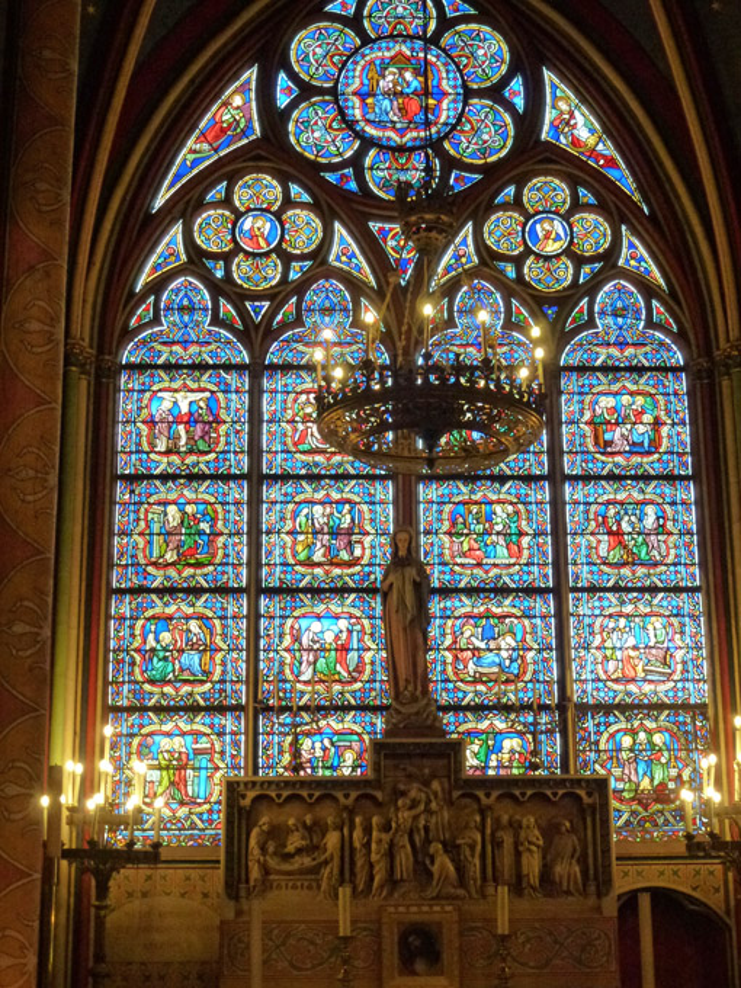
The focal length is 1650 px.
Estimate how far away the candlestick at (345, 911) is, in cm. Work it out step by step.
Edge pixels: (344, 884), (344, 937)
Physical size: about 37.8 cm
Size in pixels = 937 - 884 = 53 px
Distance from the camera = focal length * physical size / size in pixels = 1650 * 37.8 / 53 = 1176.8 cm
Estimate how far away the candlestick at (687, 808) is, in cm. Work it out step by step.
Edge pixels: (687, 789), (687, 834)
Physical size: about 39.2 cm
Size in pixels = 834 - 789 = 45 px
Distance from the camera = focal length * physical size / size in pixels = 1650 * 39.2 / 45 = 1437.3 cm
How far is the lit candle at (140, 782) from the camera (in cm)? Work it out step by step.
Edge pixels: (139, 759), (139, 805)
Physical size: about 39.2 cm
Size in pixels = 805 - 759 = 46 px
Distance from the camera = focal length * physical size / size in pixels = 1650 * 39.2 / 46 = 1406.1 cm
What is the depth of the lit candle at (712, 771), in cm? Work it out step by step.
Edge pixels: (712, 753), (712, 788)
Physical size: about 33.2 cm
Size in pixels = 788 - 753 = 35 px
Distance from the camera = focal length * physical size / size in pixels = 1650 * 33.2 / 35 = 1565.1 cm
